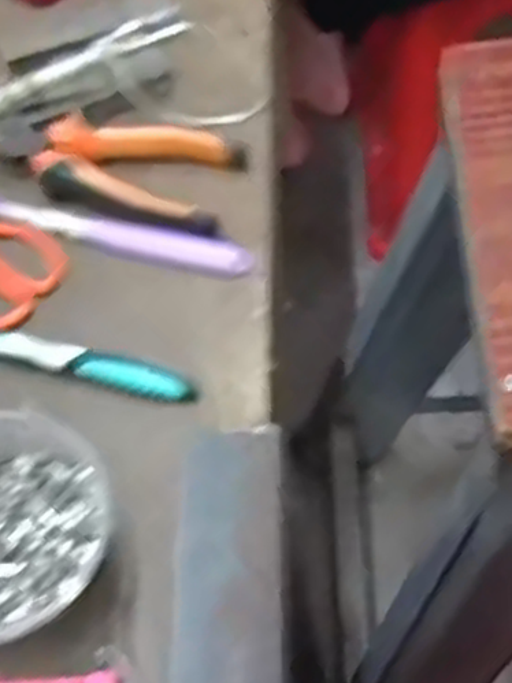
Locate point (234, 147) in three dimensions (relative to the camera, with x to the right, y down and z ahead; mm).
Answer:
(-12, -112, 579)

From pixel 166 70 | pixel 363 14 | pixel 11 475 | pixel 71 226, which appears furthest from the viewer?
pixel 363 14

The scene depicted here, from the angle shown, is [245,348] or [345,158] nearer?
[245,348]

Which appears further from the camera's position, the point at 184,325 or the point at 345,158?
the point at 345,158

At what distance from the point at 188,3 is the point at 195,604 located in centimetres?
39.5

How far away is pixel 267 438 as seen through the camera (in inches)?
18.61

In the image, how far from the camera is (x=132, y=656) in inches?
16.55

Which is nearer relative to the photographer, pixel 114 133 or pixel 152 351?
pixel 152 351

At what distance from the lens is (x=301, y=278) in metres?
1.383

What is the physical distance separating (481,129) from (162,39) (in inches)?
8.09

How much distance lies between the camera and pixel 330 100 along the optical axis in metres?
1.330

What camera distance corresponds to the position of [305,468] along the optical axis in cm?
120.1

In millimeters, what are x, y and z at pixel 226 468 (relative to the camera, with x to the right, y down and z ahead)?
(-14, 62, 468)

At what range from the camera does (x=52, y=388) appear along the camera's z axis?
504mm

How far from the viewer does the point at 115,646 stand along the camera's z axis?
0.423 m

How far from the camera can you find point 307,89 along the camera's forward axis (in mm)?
1323

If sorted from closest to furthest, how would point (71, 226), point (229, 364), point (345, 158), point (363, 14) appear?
point (229, 364) → point (71, 226) → point (363, 14) → point (345, 158)

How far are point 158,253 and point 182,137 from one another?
0.249 ft

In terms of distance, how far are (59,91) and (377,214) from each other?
0.870 m

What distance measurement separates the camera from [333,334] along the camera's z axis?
141.5cm

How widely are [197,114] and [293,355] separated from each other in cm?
77.5

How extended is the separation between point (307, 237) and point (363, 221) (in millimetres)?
93

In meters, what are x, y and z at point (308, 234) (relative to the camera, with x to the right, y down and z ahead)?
(0.075, -0.148, 1.384)
